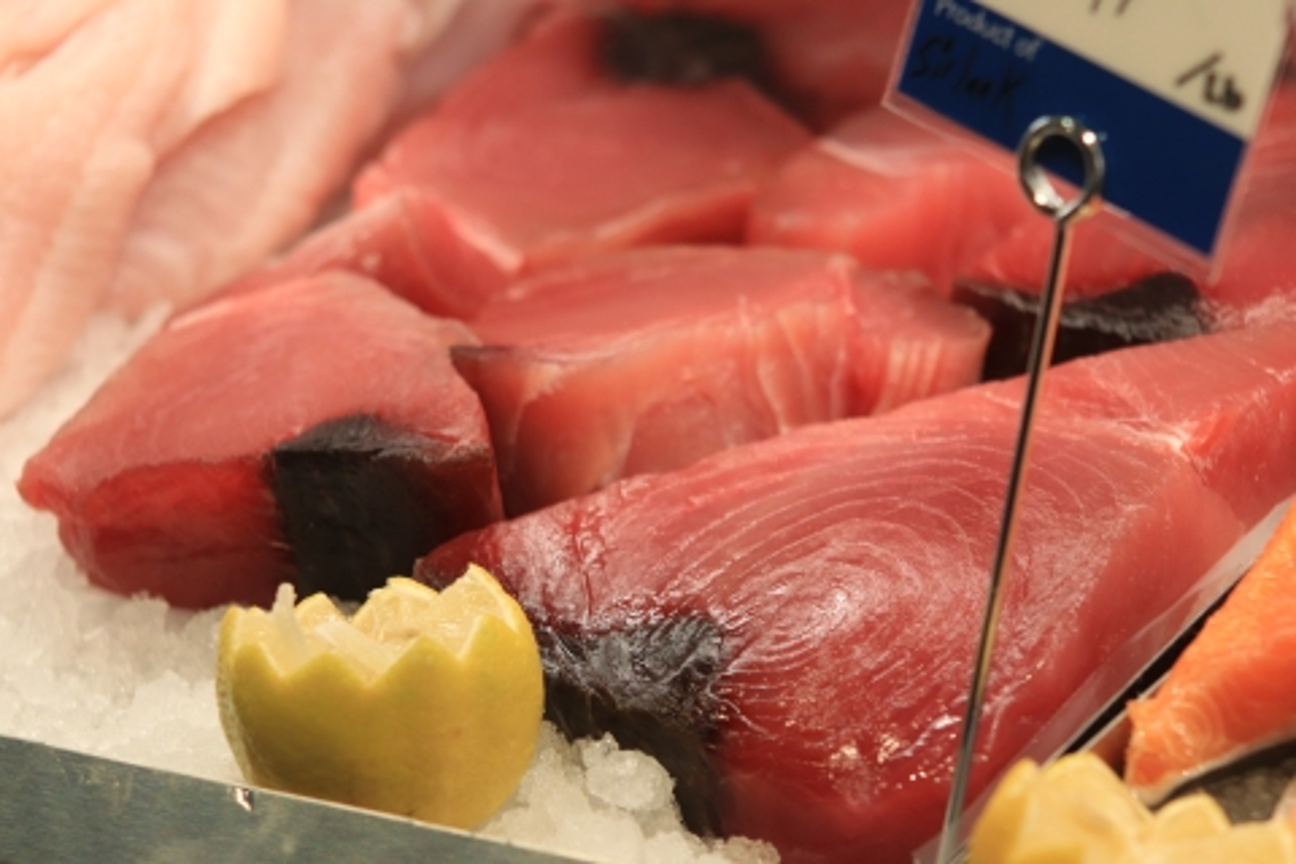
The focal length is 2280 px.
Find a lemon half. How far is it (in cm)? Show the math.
Pixel: (387, 697)
Endpoints: (217, 689), (541, 706)
Apparent size = √((541 − 217)² + (706 − 689)²) = 324 px
Physical size ≈ 6.2 cm
Depth = focal length × physical size ÷ apparent size = 2280 × 6.2 ÷ 324 = 43.6 cm
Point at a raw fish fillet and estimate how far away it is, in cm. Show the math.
Pixel: (692, 360)
Endpoints: (481, 392), (978, 322)
Apparent size = √((978 − 481)² + (392 − 322)²) = 502 px
Physical size ≈ 12.4 cm
Depth = focal length × physical size ÷ apparent size = 2280 × 12.4 ÷ 502 = 56.3 cm
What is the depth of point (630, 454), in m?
0.556
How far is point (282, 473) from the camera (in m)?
0.526
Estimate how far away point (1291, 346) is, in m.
0.527
